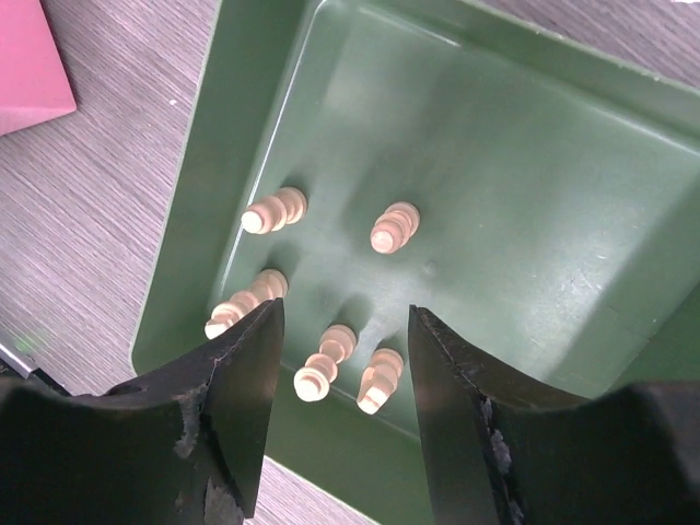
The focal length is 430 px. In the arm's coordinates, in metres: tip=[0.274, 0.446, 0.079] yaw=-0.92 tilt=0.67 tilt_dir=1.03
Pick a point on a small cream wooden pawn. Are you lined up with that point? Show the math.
Small cream wooden pawn: pixel (383, 372)
Going straight down, the gripper lands at: (380, 270)
Error right in the image ≈ 0.007 m
Error up in the image ≈ -0.042 m
Image right, in the arm's axes = (cos(yaw), sin(yaw)) = (cos(-0.92), sin(-0.92)) = (0.606, -0.796)
Image up, in the arm's axes = (-sin(yaw), cos(yaw)) = (0.796, 0.606)
Move = error right × image right + error up × image up = 0.007 × (0.606, -0.796) + (-0.042) × (0.796, 0.606) = (-0.029, -0.031) m
Target = tip + move = (0.274, 0.446) + (-0.029, -0.031) = (0.245, 0.415) m
Length of the move = √((-0.029)² + (-0.031)²) = 0.042 m
Lined up (within 0.02 m)? 0.042 ≥ 0.02, so no
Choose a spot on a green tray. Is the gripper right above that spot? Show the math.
Green tray: pixel (543, 155)
Going straight down, the gripper lands at: (380, 270)
Error right in the image ≈ 0.066 m
Error up in the image ≈ 0.053 m
Image right, in the arm's axes = (cos(yaw), sin(yaw)) = (cos(-0.92), sin(-0.92)) = (0.606, -0.796)
Image up, in the arm's axes = (-sin(yaw), cos(yaw)) = (0.796, 0.606)
Move = error right × image right + error up × image up = 0.066 × (0.606, -0.796) + 0.053 × (0.796, 0.606) = (0.082, -0.020) m
Target = tip + move = (0.274, 0.446) + (0.082, -0.020) = (0.356, 0.426) m
Length of the move = √(0.082² + (-0.020)²) = 0.084 m
Lined up (within 0.02 m)? 0.084 ≥ 0.02, so no
